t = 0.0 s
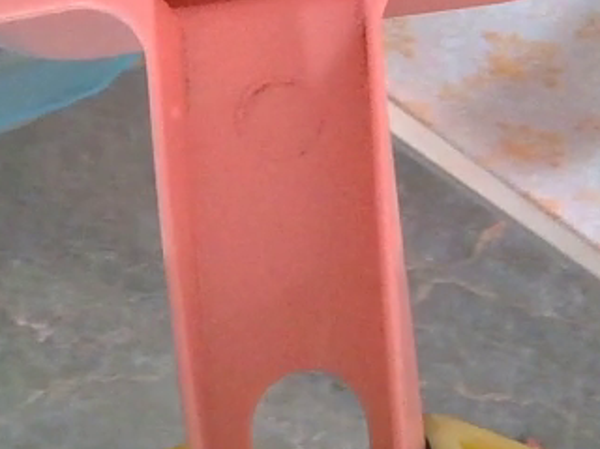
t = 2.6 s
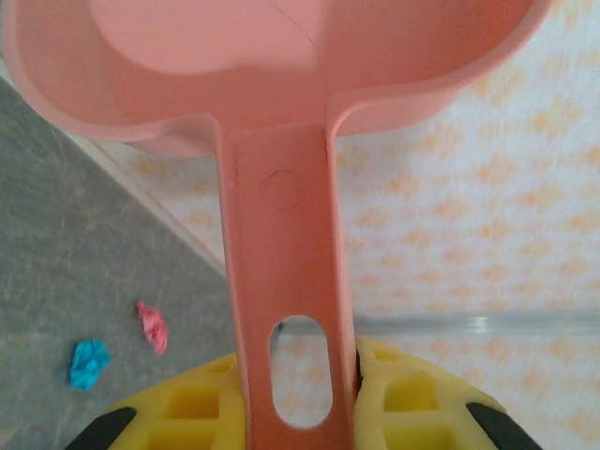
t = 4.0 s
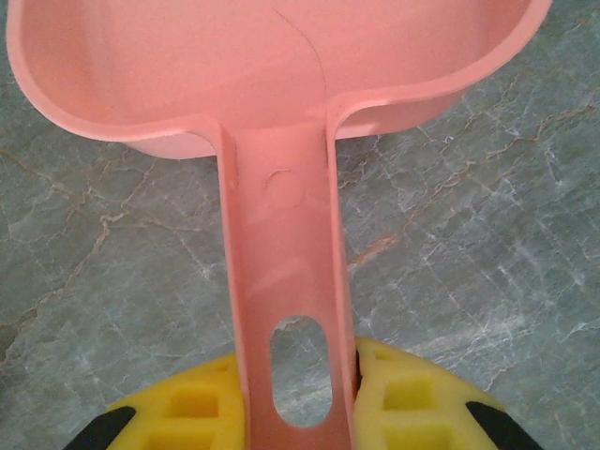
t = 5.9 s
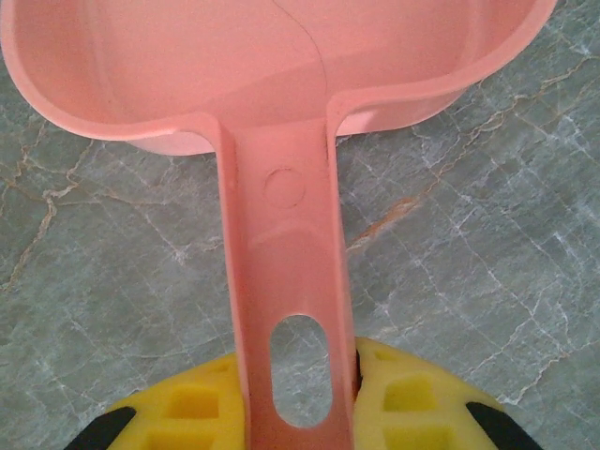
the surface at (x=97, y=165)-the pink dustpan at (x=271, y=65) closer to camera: The pink dustpan at (x=271, y=65).
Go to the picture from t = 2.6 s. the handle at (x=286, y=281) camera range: 81 mm.
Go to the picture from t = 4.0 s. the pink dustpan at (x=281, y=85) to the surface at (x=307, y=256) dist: 61 mm.
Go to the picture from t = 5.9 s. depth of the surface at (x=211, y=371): 76 mm.
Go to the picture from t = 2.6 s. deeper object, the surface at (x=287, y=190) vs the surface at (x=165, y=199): The surface at (x=165, y=199).
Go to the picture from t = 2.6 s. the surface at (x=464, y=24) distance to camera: 105 mm.
